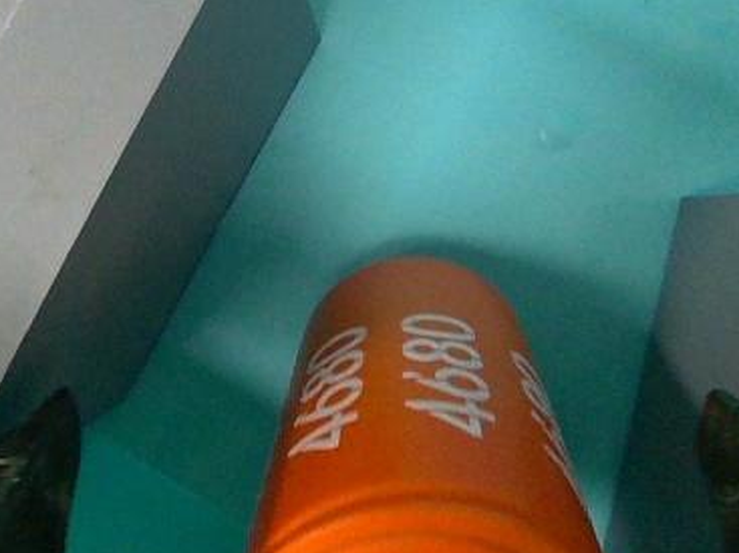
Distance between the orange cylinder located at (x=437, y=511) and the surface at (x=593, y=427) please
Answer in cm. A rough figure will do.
Close to 10 centimeters.
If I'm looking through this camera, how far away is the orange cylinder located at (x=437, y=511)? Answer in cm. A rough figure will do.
Roughly 8 centimeters.
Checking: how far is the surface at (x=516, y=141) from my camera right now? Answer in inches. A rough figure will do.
It's roughly 7 inches from the lens.
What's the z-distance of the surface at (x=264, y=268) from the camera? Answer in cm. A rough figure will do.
Maybe 17 centimeters.
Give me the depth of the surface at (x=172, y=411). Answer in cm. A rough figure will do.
Depth: 17 centimeters.
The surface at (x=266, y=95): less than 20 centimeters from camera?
yep
